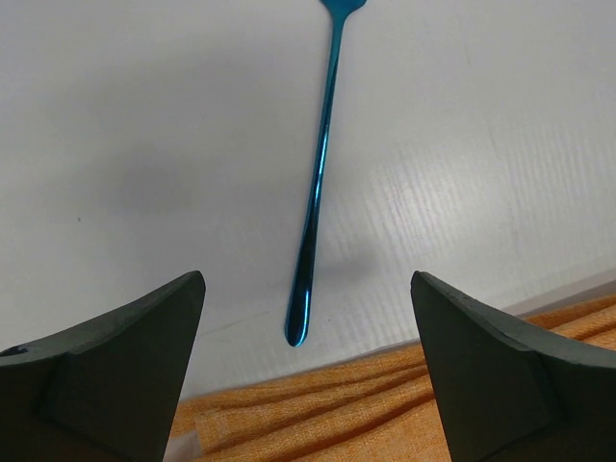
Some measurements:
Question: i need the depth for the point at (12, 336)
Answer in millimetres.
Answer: 184 millimetres

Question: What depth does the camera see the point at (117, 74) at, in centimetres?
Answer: 16.7 centimetres

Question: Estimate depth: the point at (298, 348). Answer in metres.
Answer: 0.190 metres

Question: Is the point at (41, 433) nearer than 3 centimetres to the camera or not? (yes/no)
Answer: No

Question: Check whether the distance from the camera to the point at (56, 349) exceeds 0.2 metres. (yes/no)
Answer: No

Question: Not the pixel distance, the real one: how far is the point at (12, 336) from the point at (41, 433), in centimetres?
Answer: 15.9 centimetres

